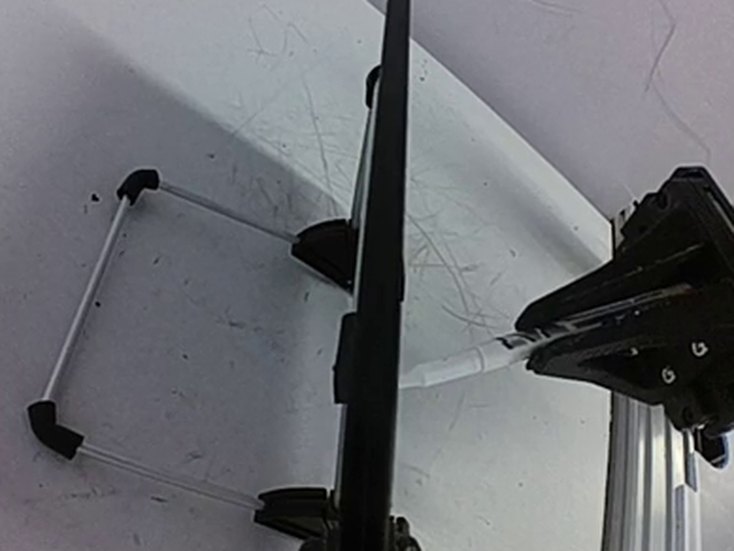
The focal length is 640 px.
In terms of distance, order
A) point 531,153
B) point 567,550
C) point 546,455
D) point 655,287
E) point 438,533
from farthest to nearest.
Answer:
point 531,153 → point 546,455 → point 567,550 → point 438,533 → point 655,287

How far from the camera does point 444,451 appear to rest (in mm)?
354

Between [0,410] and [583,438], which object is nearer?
[0,410]

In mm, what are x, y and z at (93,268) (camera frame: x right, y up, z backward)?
(-129, 2, -285)

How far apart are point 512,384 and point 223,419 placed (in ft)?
0.718

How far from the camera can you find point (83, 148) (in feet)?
1.049

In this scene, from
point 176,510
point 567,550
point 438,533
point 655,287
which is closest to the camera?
point 655,287

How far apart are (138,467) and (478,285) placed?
295mm

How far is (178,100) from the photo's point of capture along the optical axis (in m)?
0.387

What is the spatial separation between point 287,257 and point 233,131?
0.325ft

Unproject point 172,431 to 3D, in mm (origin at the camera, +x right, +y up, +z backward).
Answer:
(-84, -68, -265)

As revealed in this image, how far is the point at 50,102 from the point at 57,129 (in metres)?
0.020

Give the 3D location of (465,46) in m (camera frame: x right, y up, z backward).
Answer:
(0.113, 0.260, -0.695)

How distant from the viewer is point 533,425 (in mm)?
416

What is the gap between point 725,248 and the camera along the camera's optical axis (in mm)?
215

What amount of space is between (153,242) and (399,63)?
8.79 inches

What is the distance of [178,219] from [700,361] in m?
0.263

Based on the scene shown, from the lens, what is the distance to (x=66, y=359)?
0.251m

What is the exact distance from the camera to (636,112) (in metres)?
0.668

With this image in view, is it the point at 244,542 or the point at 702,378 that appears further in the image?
the point at 244,542

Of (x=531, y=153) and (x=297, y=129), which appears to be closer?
(x=297, y=129)

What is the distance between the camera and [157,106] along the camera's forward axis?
37.3 centimetres

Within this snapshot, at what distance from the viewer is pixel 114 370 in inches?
10.37
